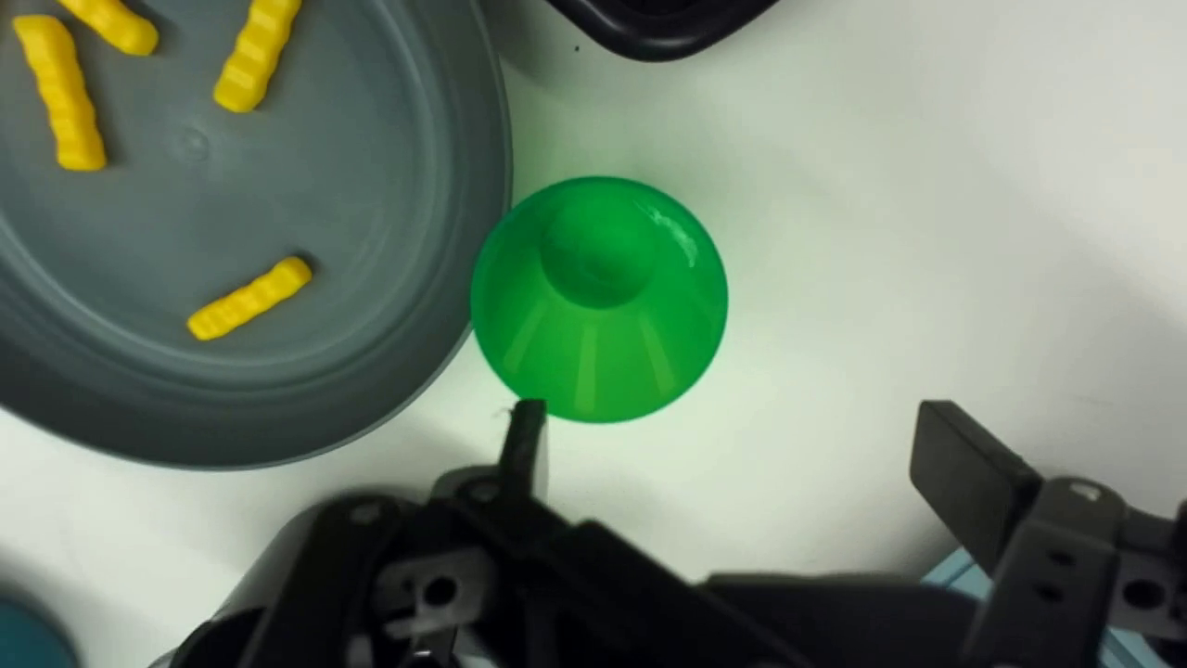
Q: gripper aperture needed for the green cup? Answer in inches.
A: approx. 3.2 inches
Q: Which is the closer of the two, the green cup or the grey plate?
A: the green cup
Q: what's the real distance the grey plate at (372, 212) to the green cup at (600, 372)
Answer in inches.
A: approx. 4.6 inches
